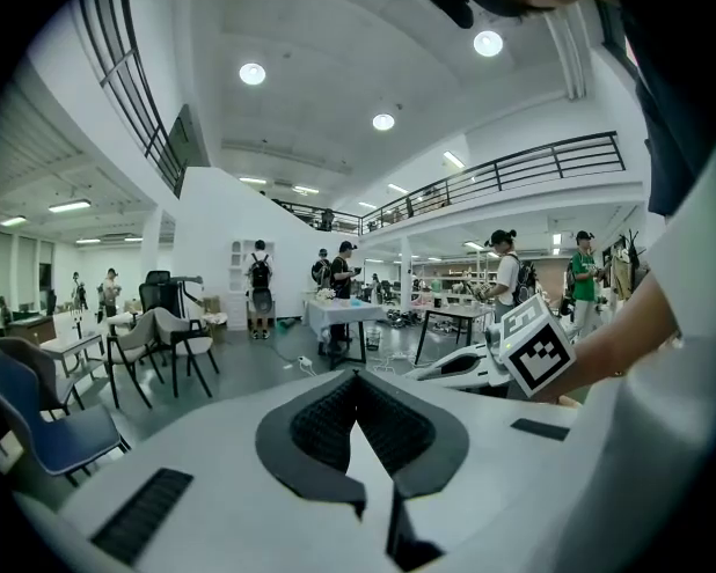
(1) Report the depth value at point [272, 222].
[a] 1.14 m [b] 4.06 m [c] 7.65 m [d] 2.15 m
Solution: b
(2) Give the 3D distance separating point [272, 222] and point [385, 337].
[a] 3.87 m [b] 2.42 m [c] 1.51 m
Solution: a
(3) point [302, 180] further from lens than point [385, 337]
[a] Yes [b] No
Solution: a
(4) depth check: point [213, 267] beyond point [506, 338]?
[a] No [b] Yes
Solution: b
